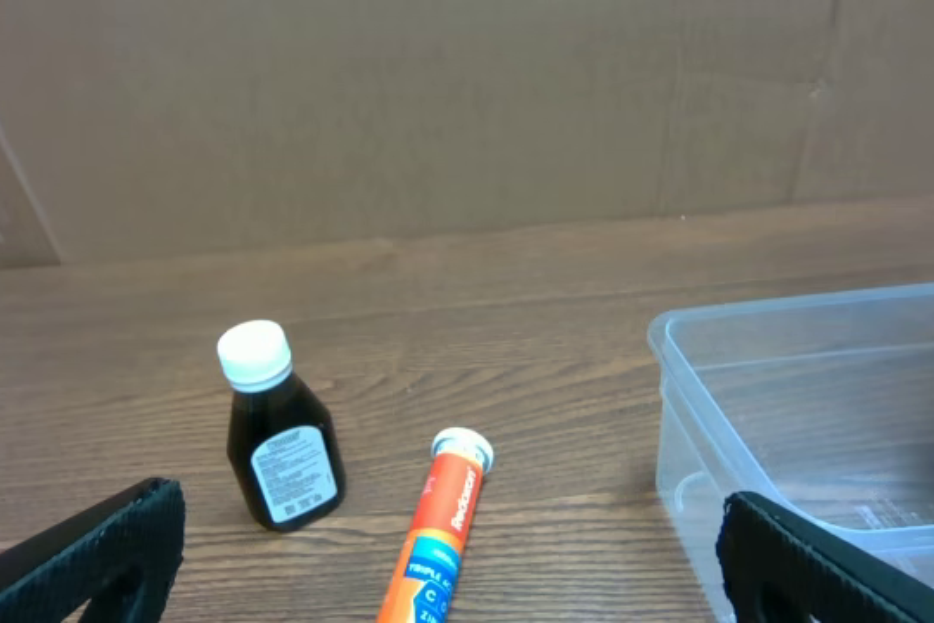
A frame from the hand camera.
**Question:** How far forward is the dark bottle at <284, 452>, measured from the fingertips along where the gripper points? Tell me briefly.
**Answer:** Approx. 14.1 centimeters.

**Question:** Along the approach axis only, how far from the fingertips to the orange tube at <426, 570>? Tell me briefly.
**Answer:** It's 9.5 centimeters.

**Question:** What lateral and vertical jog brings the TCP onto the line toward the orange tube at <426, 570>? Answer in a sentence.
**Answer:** Move the gripper 1.0 centimeters to the left and 13.0 centimeters down.

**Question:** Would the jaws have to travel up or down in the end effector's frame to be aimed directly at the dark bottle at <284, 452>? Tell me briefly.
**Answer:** The gripper should go down.

